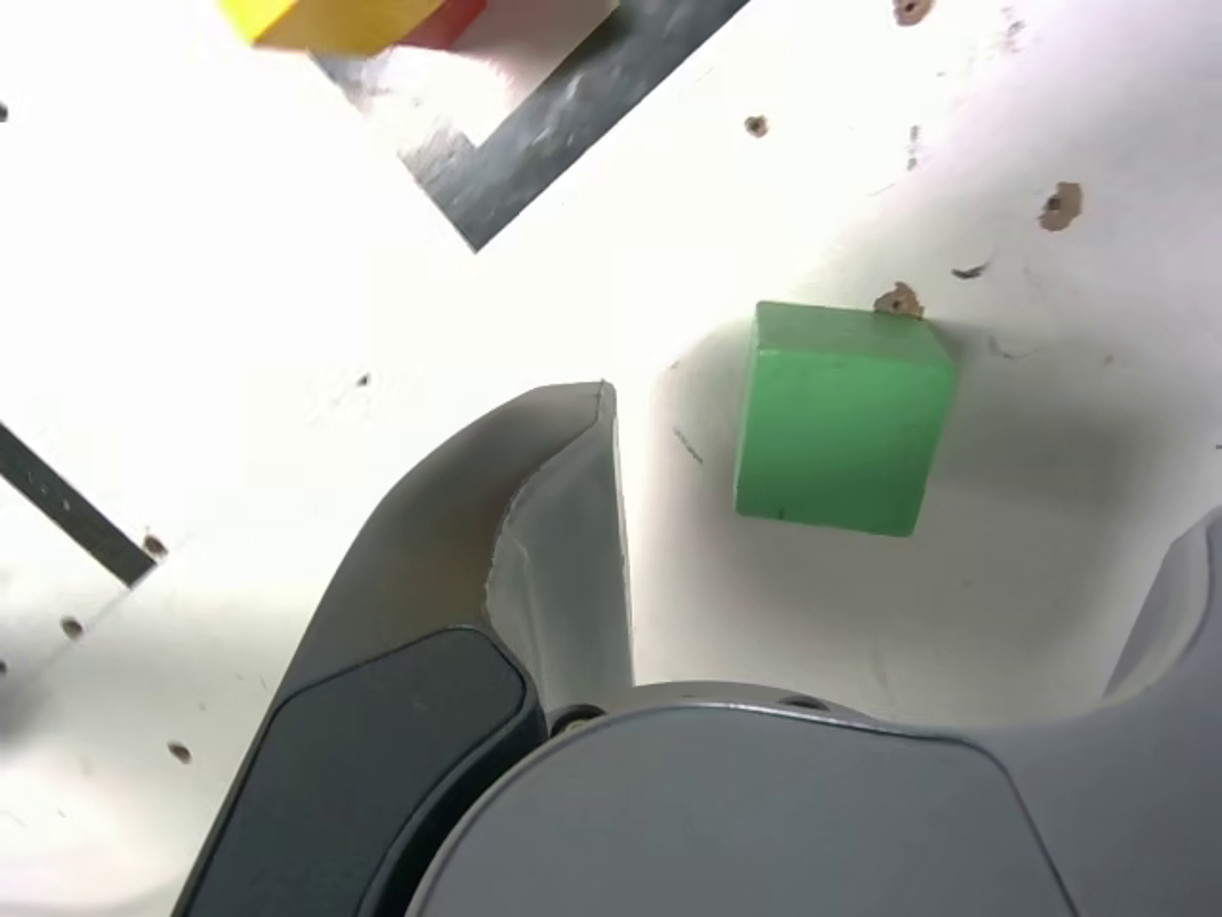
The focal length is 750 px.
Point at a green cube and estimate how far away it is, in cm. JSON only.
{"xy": [842, 419], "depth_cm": 15.5}
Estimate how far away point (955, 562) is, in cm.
20.8
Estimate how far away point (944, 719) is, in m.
0.231
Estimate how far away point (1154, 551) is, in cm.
19.6
